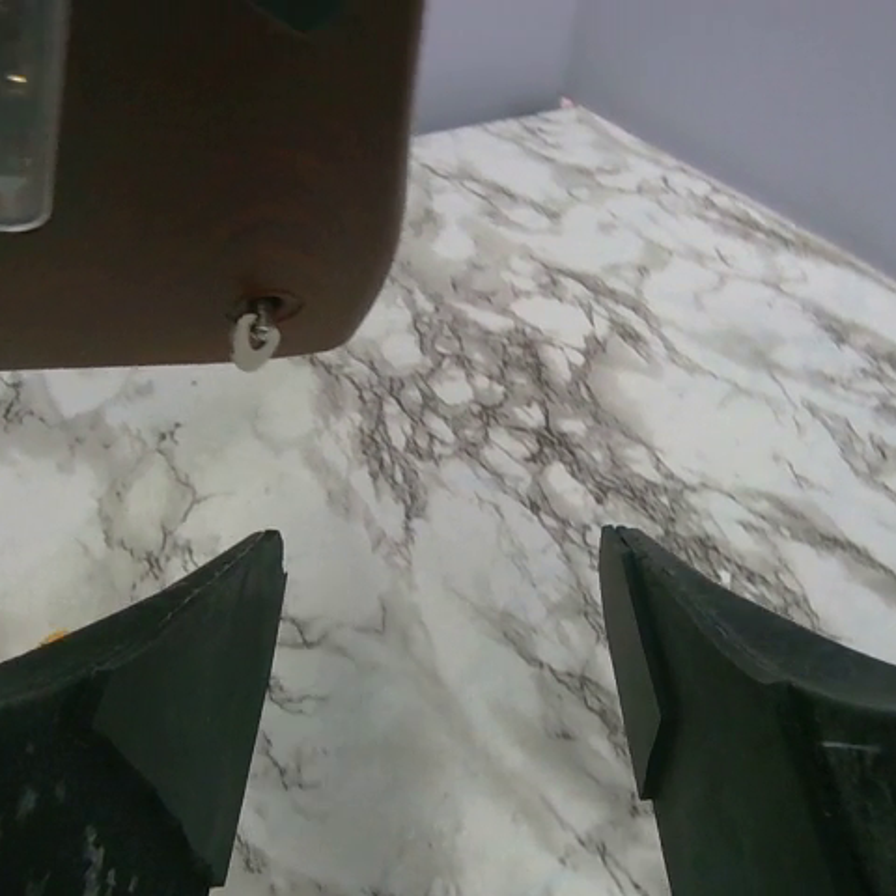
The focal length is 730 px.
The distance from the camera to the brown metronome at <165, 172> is 13 cm.
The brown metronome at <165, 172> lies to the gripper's left.
